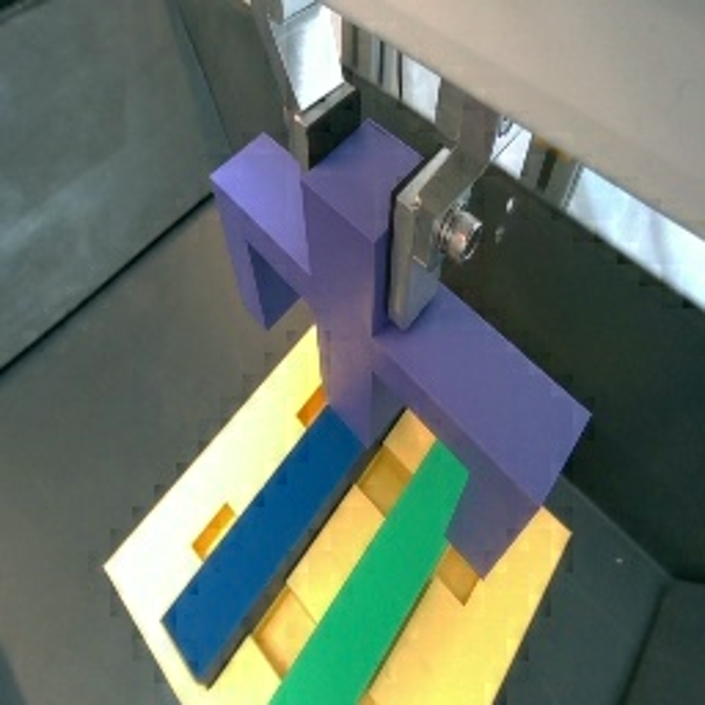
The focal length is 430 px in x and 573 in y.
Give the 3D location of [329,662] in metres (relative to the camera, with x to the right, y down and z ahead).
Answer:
(-0.009, 0.132, 0.243)

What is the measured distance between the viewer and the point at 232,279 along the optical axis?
1.532ft

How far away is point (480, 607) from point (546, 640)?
0.268ft

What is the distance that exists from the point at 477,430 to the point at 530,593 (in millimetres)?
197

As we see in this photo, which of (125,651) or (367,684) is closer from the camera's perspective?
(367,684)

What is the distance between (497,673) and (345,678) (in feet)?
0.32

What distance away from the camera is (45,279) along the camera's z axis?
433mm

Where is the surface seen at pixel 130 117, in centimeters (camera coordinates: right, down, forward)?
(-23.7, -19.6, 47.3)

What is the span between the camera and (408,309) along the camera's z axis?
0.14 m

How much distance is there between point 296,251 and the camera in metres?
0.17

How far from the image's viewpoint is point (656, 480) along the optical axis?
315 millimetres

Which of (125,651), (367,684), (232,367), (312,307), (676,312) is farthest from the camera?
(232,367)

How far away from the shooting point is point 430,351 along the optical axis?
0.478ft

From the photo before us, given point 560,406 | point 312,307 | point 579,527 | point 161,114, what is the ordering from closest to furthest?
point 560,406 → point 312,307 → point 579,527 → point 161,114

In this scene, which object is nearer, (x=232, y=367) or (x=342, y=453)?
(x=342, y=453)

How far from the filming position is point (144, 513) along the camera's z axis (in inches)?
14.21

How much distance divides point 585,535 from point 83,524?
1.364 feet

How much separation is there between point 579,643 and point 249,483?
0.26 m

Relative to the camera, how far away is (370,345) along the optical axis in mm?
153

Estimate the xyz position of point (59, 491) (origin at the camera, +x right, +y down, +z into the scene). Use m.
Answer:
(-0.248, 0.091, 0.370)

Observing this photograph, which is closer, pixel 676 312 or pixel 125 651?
pixel 676 312

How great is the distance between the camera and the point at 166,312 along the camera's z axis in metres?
0.45

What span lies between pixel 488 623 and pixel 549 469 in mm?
183
